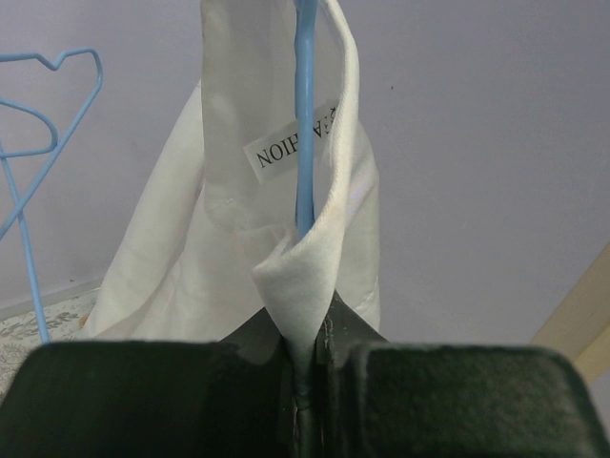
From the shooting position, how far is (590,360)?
0.13 meters

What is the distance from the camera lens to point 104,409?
0.101 feet

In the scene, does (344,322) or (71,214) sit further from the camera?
(71,214)

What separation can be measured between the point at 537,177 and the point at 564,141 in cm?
3.6

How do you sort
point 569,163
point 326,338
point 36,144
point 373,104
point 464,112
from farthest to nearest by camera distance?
point 36,144 → point 373,104 → point 464,112 → point 569,163 → point 326,338

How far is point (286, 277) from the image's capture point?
0.258ft

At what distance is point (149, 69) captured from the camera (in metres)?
0.52

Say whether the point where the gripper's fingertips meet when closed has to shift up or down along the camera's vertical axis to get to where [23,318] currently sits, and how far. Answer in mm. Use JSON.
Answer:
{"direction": "down", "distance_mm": 113}

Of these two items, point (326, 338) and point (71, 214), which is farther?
point (71, 214)

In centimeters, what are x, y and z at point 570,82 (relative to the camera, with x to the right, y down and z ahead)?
(19.3, -11.1, 27.2)

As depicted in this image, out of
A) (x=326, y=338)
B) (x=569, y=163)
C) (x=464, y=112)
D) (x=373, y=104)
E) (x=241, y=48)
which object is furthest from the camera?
(x=373, y=104)

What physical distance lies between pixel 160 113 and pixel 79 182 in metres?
0.16

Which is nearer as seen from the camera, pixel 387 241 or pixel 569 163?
pixel 569 163

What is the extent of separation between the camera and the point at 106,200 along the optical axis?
1.942 feet

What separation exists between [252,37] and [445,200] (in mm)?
308

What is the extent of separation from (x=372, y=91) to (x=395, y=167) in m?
0.10

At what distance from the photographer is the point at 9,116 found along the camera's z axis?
0.46m

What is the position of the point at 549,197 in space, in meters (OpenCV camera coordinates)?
(0.202, -0.030, 0.310)

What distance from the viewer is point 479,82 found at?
1.083 feet

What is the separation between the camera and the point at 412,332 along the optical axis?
0.51 metres

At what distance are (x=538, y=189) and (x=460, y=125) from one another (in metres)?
0.09

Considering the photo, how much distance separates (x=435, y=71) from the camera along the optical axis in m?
0.36

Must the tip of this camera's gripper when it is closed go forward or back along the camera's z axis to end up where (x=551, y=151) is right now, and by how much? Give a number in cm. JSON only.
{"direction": "forward", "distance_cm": 14.8}

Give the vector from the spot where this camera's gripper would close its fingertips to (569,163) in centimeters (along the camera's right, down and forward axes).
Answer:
(20.5, -7.3, 13.9)

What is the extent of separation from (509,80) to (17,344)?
0.70m

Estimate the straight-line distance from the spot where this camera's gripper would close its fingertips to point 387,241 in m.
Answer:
0.36

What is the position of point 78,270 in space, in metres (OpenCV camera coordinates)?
(-0.394, 0.064, 0.634)
